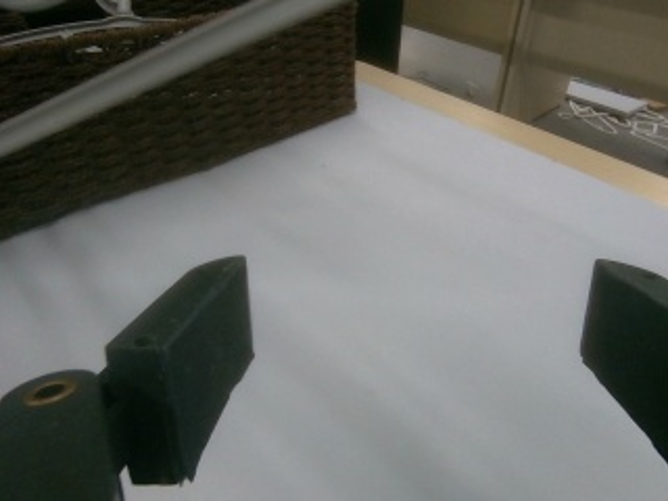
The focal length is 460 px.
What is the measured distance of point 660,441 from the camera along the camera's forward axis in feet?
0.247

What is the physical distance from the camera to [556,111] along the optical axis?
2046 mm

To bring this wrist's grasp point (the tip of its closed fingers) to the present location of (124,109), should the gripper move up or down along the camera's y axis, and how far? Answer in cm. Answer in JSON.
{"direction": "up", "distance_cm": 11.2}

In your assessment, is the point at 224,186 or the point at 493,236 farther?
the point at 224,186

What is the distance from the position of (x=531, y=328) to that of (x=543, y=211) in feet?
0.428

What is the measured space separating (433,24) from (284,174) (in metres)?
1.761

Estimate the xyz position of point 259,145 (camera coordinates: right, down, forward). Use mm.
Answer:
(-69, -100, 441)

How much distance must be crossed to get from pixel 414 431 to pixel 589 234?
8.53 inches

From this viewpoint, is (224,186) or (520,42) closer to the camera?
(224,186)

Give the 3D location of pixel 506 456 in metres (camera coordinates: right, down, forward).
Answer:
(0.082, 0.098, 0.209)

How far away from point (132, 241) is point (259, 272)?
0.333ft

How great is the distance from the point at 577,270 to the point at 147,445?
30.6 cm

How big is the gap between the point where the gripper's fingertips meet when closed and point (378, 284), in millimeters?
190

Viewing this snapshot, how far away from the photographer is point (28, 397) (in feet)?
0.209

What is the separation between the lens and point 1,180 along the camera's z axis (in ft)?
1.084

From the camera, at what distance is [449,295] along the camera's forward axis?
0.290 meters

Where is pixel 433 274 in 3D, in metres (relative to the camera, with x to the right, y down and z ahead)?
(0.068, 0.016, 0.305)

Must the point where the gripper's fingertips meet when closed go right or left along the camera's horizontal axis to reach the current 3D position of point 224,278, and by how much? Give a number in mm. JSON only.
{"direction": "left", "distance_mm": 40}

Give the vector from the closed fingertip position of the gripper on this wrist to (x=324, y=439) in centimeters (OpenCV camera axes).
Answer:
(-2.3, 8.5, 11.0)

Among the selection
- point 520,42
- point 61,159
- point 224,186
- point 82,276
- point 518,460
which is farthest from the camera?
point 520,42

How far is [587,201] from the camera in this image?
1.196 feet

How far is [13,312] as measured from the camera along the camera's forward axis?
0.293 metres

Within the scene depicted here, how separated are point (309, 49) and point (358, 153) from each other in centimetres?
10.7

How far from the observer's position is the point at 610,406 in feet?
0.738

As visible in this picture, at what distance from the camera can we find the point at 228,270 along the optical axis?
0.304ft

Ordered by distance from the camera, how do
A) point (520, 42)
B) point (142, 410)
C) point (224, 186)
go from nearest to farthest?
point (142, 410)
point (224, 186)
point (520, 42)

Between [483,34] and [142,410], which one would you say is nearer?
[142,410]
